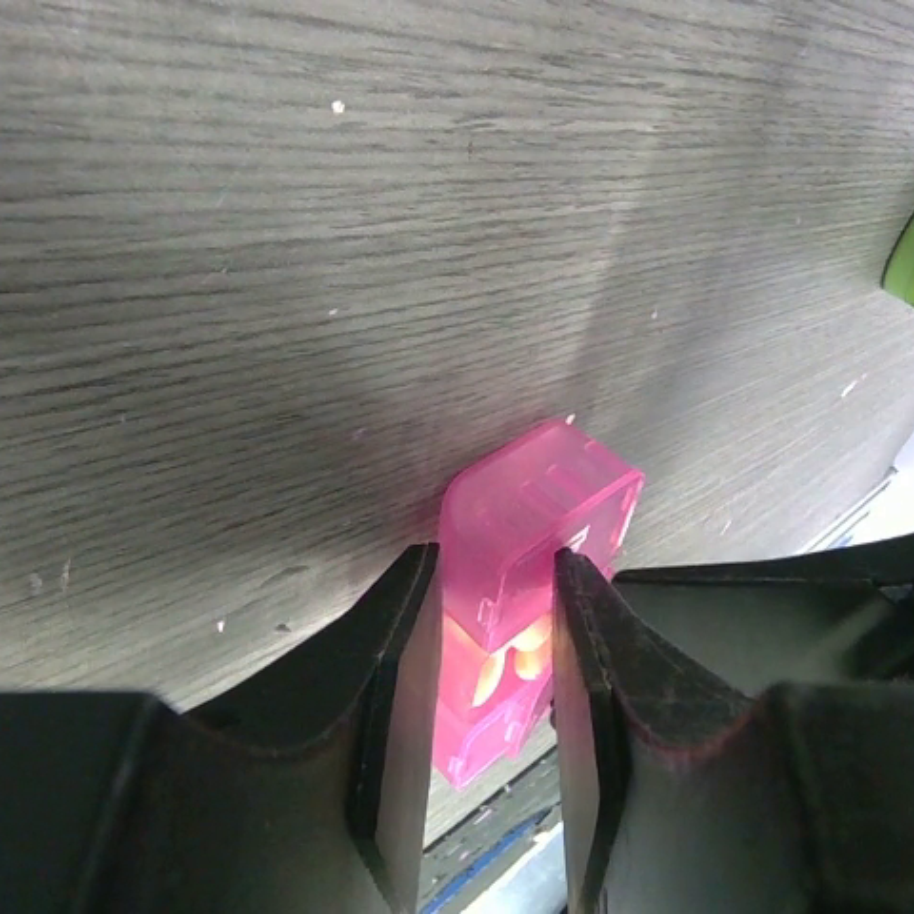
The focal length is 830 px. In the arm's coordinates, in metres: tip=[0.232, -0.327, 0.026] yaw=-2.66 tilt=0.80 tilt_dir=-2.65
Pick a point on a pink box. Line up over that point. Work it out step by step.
Pink box: pixel (547, 496)
Going straight down, the gripper lands at: (486, 560)
Error right in the picture ≈ 0.011 m
Error up in the picture ≈ 0.011 m
Picture right, in the arm's axes = (cos(yaw), sin(yaw)) = (cos(-2.66), sin(-2.66)) = (-0.886, -0.463)
Picture up, in the arm's axes = (-sin(yaw), cos(yaw)) = (0.463, -0.886)
Move = error right × picture right + error up × picture up = 0.011 × (-0.886, -0.463) + 0.011 × (0.463, -0.886) = (-0.005, -0.015) m
Goal = tip + move = (0.232, -0.327) + (-0.005, -0.015) = (0.227, -0.342) m
Length of the move = √((-0.005)² + (-0.015)²) = 0.016 m
Lined up before the move (within 0.02 m)? 0.016 < 0.02, so yes
